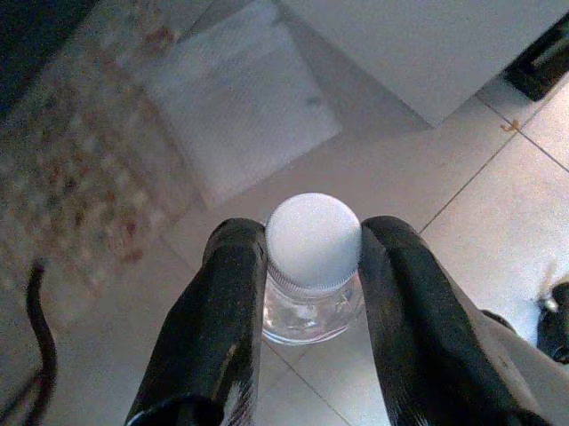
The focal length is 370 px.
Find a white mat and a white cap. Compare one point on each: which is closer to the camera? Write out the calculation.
White mat: pixel (239, 97), depth ≈ 68.2 cm
White cap: pixel (314, 237), depth ≈ 9.5 cm
Comparison: 9.5 < 68.2
Answer: white cap
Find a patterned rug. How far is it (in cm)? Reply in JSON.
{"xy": [80, 177], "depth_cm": 73.8}
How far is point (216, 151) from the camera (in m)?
0.69
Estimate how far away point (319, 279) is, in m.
0.09
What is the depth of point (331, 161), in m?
0.66
